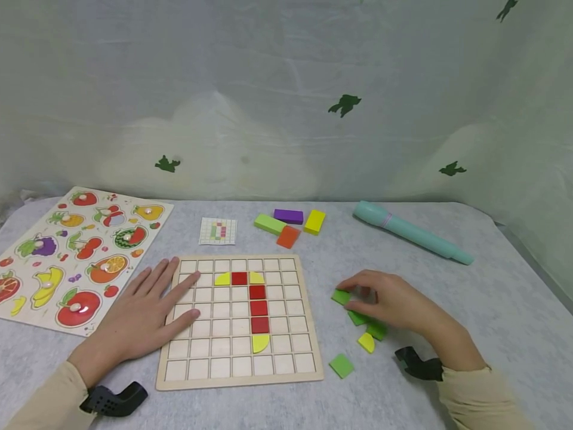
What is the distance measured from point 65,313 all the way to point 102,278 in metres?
0.07

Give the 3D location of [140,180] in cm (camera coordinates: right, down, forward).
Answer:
(-30.3, -7.9, 57.0)

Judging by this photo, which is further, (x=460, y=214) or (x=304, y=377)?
(x=460, y=214)

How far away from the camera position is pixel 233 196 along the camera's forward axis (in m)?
0.64

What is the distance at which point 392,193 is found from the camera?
0.70 metres

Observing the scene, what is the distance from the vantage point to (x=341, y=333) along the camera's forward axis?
17.56 inches

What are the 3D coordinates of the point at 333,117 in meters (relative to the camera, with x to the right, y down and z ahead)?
(0.081, -0.187, 0.505)

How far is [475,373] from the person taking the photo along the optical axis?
34.3 cm

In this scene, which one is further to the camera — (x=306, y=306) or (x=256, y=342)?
(x=306, y=306)

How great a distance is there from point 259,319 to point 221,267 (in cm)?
11.9

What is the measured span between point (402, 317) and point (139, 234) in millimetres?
455

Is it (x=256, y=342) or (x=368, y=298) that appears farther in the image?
(x=368, y=298)

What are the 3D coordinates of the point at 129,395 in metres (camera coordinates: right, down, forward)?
(-0.185, 0.238, 0.323)

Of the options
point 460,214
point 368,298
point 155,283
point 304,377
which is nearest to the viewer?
point 304,377

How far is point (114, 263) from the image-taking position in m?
0.46

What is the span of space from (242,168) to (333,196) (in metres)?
0.23

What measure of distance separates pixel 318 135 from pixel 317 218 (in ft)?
0.60

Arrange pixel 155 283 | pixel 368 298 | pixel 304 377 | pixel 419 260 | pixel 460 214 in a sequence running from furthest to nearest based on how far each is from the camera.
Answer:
pixel 460 214
pixel 419 260
pixel 368 298
pixel 155 283
pixel 304 377

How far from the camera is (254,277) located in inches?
19.05

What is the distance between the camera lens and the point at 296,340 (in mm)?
423

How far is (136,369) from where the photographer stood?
365 mm

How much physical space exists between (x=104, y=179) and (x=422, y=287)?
2.137ft

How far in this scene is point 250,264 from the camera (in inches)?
19.89
